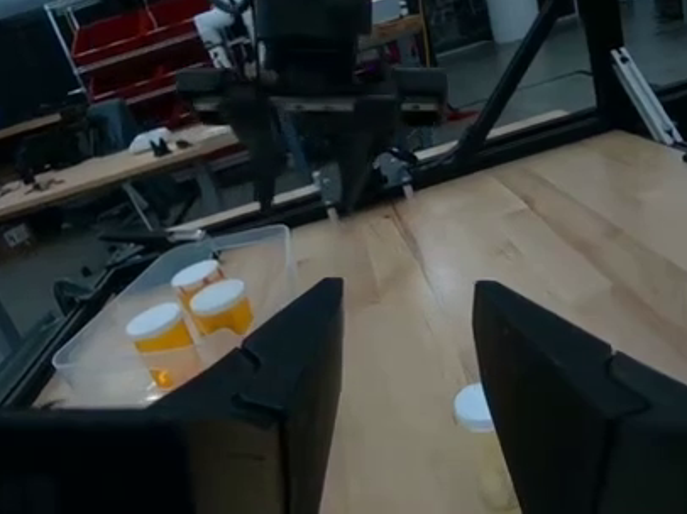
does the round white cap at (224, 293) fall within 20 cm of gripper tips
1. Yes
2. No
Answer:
2
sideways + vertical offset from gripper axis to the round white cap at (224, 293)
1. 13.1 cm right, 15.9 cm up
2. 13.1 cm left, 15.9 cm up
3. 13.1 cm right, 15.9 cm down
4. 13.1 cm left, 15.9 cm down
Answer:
4
